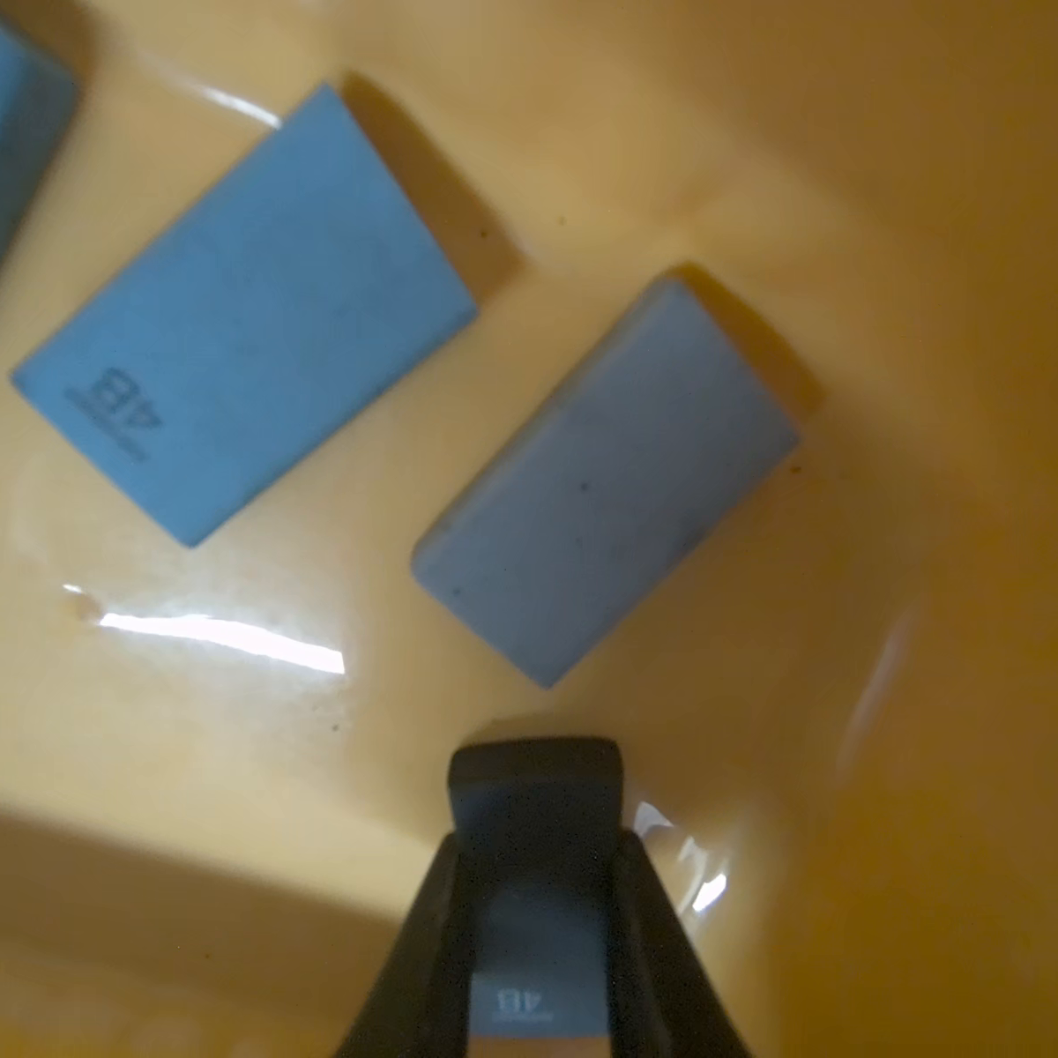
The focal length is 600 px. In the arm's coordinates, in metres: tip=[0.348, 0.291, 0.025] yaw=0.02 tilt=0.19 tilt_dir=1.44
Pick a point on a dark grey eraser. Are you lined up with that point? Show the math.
Dark grey eraser: at (538, 972)
Where the gripper would land: (544, 866)
Error right in the picture ≈ -0.001 m
Error up in the picture ≈ -0.011 m
Picture right, in the arm's axes = (cos(yaw), sin(yaw)) = (cos(0.02), sin(0.02)) = (1.000, 0.020)
Picture up, in the arm's axes = (-sin(yaw), cos(yaw)) = (-0.020, 1.000)
Move = error right * picture right + error up * picture up = -0.001 * (1.000, 0.020) + (-0.011) * (-0.020, 1.000) = (-0.001, -0.011) m
New position = tip + move = (0.348, 0.291) + (-0.001, -0.011) = (0.347, 0.280) m
Length of the move = sqrt((-0.001)^2 + (-0.011)^2) = 0.011 m
Lined up (within 0.02 m)? 0.011 < 0.02, so yes
